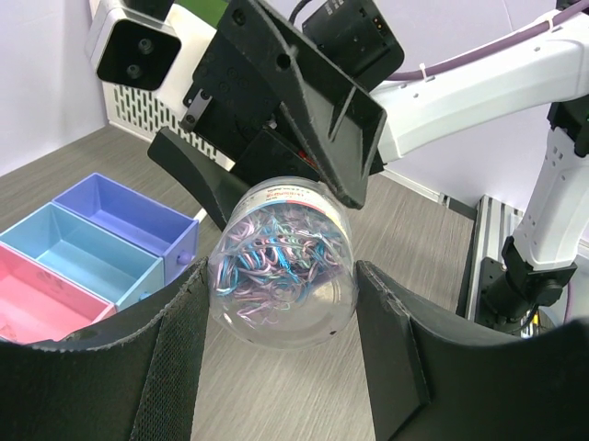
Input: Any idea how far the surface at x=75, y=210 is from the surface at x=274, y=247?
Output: Roughly 46.3 cm
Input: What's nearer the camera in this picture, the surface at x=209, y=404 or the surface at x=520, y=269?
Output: The surface at x=209, y=404
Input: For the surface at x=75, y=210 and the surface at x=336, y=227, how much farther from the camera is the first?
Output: Roughly 34.8 cm
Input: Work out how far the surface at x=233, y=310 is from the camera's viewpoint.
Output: Roughly 13.3 cm
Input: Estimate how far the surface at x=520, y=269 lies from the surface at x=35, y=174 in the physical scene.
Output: Roughly 73.5 cm
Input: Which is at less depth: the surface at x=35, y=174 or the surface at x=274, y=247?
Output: The surface at x=274, y=247
